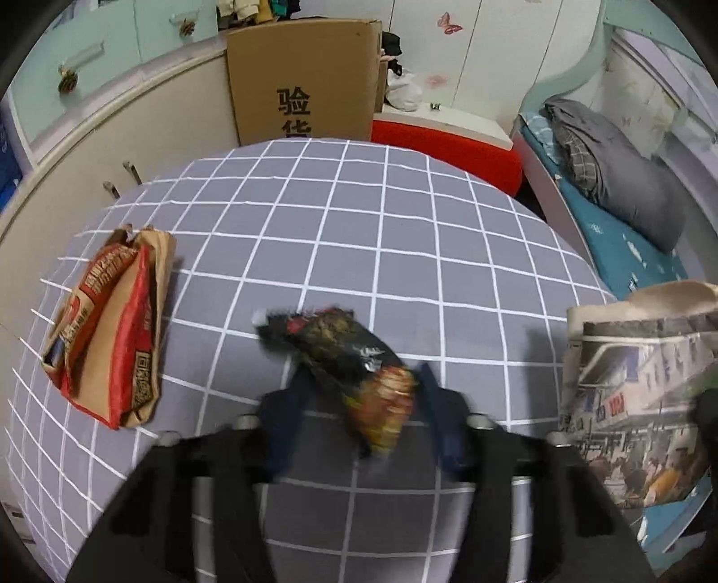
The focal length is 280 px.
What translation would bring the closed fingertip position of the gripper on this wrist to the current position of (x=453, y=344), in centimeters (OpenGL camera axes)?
(4.9, 1.1, -1.0)

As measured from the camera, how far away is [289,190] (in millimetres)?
196

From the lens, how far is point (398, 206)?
193 millimetres

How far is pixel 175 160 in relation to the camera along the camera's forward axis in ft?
1.771

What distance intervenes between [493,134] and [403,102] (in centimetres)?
45.8

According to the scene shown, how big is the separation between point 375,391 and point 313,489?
2.21 inches

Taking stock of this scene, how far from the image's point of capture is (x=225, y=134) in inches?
28.62

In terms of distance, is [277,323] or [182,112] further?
[182,112]

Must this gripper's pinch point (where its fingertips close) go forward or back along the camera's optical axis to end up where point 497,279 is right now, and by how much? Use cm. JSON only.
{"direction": "forward", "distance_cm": 3.5}

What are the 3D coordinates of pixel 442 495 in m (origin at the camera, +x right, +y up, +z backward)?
(0.038, -0.090, -0.100)

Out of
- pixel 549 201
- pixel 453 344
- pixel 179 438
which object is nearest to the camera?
pixel 179 438

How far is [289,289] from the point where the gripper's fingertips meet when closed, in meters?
0.061

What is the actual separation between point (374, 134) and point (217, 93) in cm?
70.6

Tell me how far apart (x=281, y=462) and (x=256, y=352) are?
0.075 meters

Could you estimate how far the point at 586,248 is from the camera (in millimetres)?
680

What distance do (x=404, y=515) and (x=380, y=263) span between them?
0.137 meters

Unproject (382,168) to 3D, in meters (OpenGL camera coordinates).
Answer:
(0.018, 0.112, -0.218)

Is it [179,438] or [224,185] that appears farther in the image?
[224,185]

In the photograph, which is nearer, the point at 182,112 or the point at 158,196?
the point at 158,196

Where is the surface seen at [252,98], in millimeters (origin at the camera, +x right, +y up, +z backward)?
(-345, 640, -657)

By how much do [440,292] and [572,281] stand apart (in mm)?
121

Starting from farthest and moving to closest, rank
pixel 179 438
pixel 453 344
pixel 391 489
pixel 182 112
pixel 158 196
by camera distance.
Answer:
pixel 182 112, pixel 158 196, pixel 453 344, pixel 391 489, pixel 179 438

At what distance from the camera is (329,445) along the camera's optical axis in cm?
11.1

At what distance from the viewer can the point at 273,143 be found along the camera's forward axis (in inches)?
9.27

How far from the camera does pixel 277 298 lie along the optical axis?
0.483ft

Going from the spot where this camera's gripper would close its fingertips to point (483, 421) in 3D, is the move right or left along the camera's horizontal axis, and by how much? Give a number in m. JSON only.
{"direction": "right", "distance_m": 0.039}

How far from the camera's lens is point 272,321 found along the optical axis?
126 mm
